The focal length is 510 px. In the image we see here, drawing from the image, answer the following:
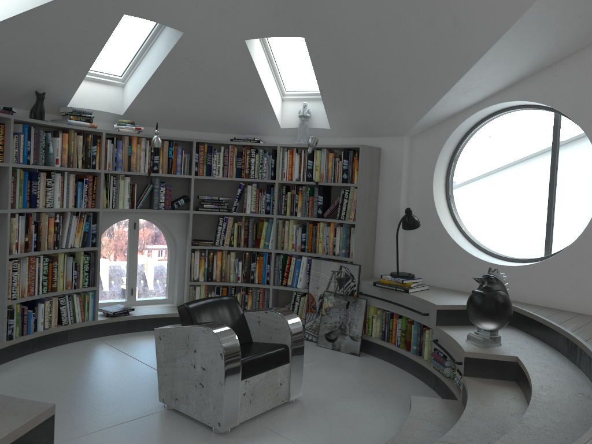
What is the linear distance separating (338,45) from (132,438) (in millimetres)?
3387

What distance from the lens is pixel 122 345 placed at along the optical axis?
4.89 m

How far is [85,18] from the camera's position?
3.98 m

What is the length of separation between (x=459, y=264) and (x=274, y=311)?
203 centimetres

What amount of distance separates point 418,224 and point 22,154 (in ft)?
11.7

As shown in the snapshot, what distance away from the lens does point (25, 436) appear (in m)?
1.83

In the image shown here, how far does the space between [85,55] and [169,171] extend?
1467 mm

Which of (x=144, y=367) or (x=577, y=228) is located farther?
(x=577, y=228)

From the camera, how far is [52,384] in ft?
12.7

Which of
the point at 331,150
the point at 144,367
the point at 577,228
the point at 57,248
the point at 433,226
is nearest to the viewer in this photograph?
the point at 144,367

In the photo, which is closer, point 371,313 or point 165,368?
point 165,368

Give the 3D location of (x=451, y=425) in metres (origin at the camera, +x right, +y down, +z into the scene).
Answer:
(0.96, 1.35, 3.17)

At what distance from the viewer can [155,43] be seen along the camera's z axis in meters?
4.90

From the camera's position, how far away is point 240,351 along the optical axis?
331 cm

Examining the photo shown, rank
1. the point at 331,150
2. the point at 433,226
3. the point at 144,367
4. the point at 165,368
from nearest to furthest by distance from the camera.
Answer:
the point at 165,368 → the point at 144,367 → the point at 433,226 → the point at 331,150

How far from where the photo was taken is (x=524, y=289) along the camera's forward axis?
14.7 feet

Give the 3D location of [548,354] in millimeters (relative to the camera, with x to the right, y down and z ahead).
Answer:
(1759, 1032, 3572)

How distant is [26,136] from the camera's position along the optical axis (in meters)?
4.38

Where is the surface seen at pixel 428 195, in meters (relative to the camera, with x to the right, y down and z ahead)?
(1.33, -0.11, 5.12)

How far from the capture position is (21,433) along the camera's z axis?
181 centimetres

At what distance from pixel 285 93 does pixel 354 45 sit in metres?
1.45

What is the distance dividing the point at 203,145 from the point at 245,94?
2.39 ft

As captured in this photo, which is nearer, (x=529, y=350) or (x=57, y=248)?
(x=529, y=350)
